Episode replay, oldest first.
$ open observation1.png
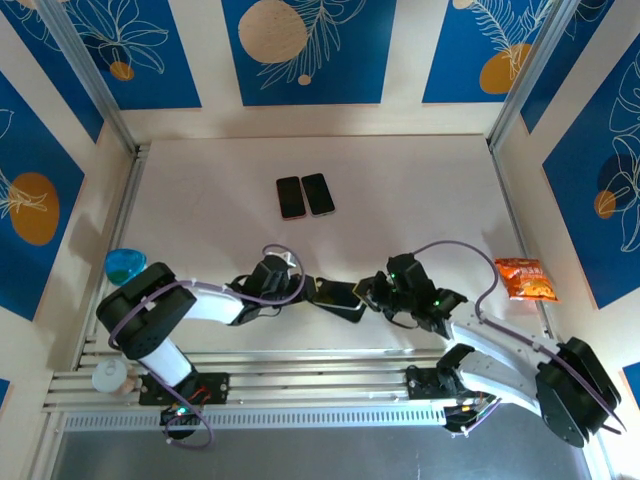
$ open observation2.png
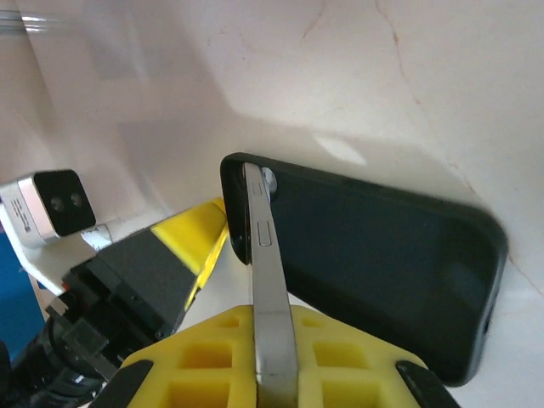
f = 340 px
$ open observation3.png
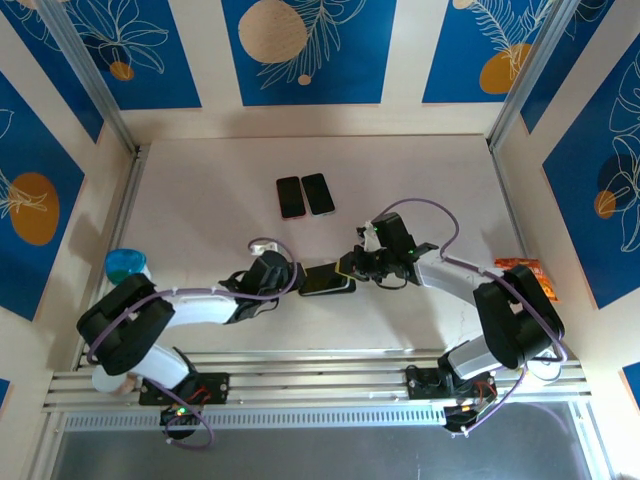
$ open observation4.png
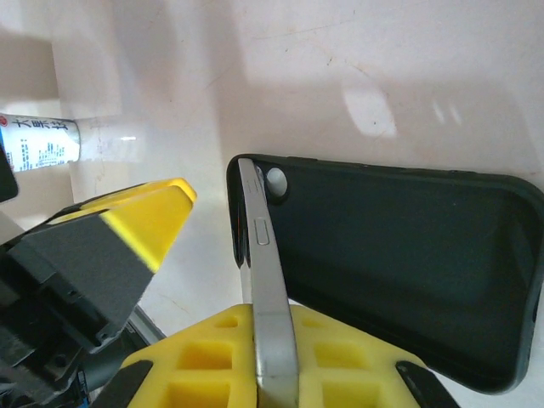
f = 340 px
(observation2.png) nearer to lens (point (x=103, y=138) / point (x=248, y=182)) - point (x=248, y=182)
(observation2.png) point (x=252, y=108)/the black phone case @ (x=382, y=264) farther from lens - point (x=252, y=108)
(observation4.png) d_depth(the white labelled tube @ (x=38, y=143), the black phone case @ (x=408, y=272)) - 322 mm
